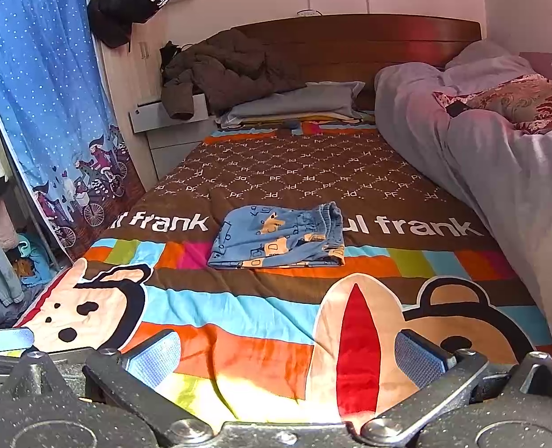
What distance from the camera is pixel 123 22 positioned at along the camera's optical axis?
48.24 inches

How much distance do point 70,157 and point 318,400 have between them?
1.192 meters

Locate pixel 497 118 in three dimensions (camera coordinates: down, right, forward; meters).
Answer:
(-0.243, 0.476, 0.585)

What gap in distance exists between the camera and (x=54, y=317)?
0.477 metres

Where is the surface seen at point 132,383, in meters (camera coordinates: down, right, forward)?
(0.037, -0.034, 0.067)

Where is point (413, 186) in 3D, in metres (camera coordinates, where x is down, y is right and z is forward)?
(-0.101, 0.349, 0.797)

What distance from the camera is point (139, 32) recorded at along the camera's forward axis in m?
1.519

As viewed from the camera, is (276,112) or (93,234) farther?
(276,112)

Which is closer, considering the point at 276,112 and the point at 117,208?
the point at 117,208

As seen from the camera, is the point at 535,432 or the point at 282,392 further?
the point at 282,392

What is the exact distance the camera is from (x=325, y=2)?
1.628 meters

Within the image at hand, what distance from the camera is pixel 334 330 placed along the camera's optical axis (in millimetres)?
436

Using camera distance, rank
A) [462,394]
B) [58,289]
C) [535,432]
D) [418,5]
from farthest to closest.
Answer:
[418,5]
[58,289]
[462,394]
[535,432]

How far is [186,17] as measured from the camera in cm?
177.4

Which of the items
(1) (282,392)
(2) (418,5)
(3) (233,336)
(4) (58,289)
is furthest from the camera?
(2) (418,5)

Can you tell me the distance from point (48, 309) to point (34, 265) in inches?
32.03

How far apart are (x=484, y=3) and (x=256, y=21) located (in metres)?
1.400

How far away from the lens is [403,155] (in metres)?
0.963

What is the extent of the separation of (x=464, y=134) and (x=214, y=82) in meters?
1.186

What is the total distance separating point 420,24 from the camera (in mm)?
1511

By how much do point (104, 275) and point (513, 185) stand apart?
2.411 feet

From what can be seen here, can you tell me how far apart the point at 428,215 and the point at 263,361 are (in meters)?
0.476

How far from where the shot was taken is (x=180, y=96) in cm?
142.5
